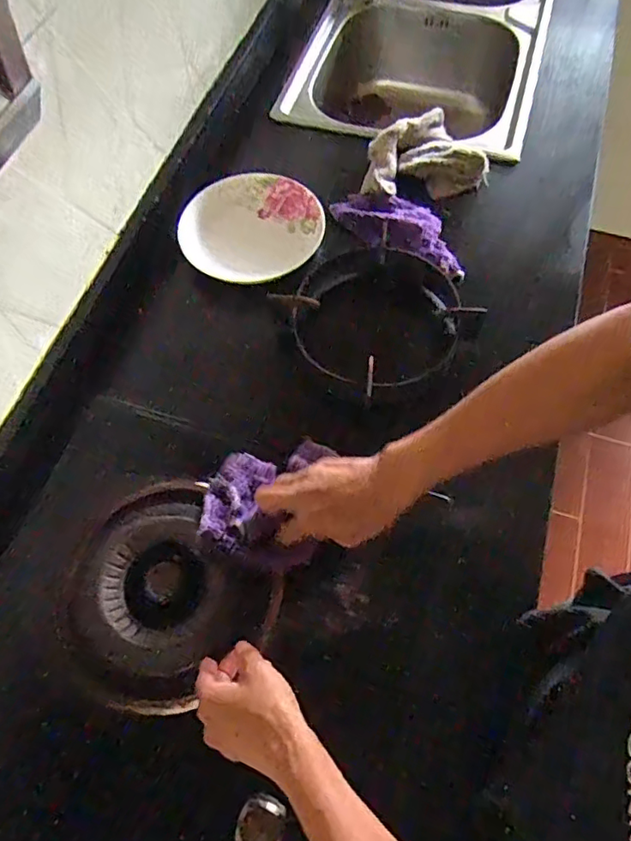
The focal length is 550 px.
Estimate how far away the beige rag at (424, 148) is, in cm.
83.2
